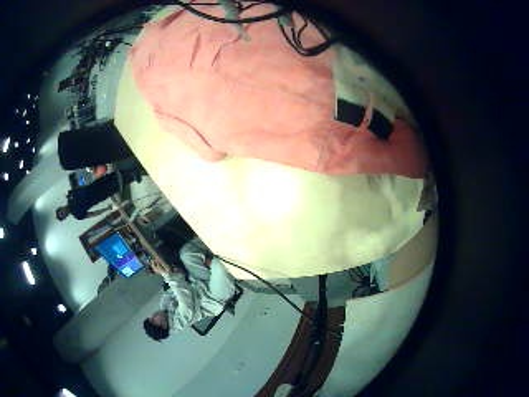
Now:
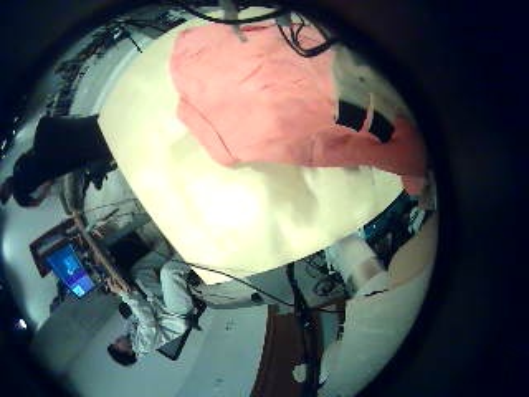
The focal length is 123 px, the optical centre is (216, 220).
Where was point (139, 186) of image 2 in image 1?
[161, 182]
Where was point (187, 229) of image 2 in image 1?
[210, 224]
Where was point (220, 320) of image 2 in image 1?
[258, 304]
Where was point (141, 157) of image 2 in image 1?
[156, 154]
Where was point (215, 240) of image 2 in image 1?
[239, 238]
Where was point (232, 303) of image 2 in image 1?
[272, 289]
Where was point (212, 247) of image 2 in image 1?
[237, 244]
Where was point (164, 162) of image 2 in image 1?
[176, 157]
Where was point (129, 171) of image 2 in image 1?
[150, 168]
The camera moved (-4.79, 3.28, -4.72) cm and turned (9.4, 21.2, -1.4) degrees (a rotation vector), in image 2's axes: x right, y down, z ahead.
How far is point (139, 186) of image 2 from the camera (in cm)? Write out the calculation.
In image 1: (161, 182)
Lens distortion: too large to triangulate
Depth ≈ 31.8 cm
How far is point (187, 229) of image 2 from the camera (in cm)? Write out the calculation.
In image 1: (210, 224)
Lens distortion: small
Without the rotation = (210, 224) rotated by (-9.4, -21.2, 1.4) degrees = (160, 245)
Shift in x = 160 − 187 = -27 px
Pixels from centre = 160 − 216 = -56 px
Depth = (focal length × move right − pixels from centre × move ahead) / shift = (123 × (-4.79) − (-56) × (-4.72)) / (-27) = (-589.17 − 264.32) / (-27) = -853.49 / (-27) = 31.6 cm
